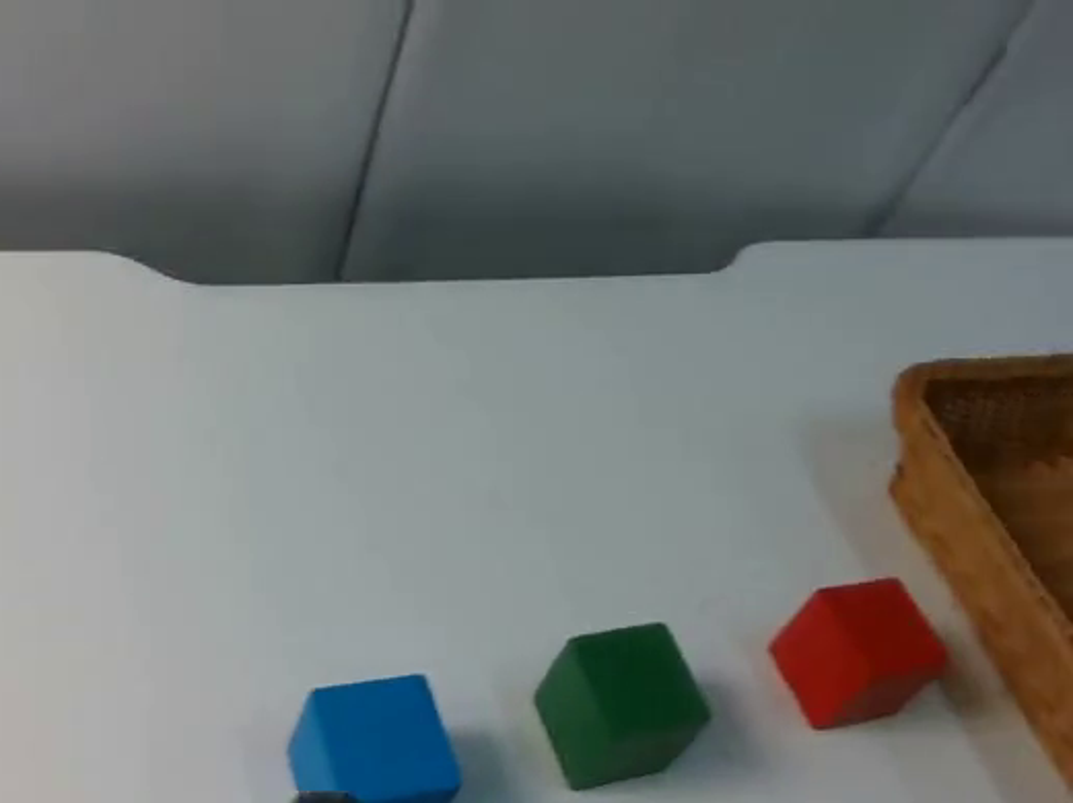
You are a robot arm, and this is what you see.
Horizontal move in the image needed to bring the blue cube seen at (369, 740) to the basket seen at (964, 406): right.
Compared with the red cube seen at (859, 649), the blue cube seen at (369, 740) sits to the left in the photo.
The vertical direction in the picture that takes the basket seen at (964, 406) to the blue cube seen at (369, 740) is down.
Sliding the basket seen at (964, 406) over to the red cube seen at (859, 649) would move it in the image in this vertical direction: down.
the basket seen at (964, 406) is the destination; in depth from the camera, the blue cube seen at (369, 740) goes farther
